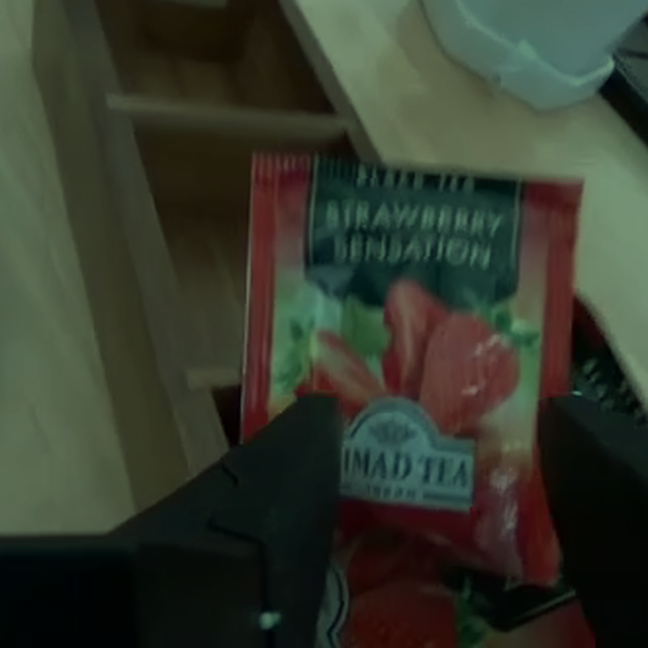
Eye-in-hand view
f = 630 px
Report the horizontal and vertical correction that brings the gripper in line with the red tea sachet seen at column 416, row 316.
0.2 inches left, then 0.6 inches up
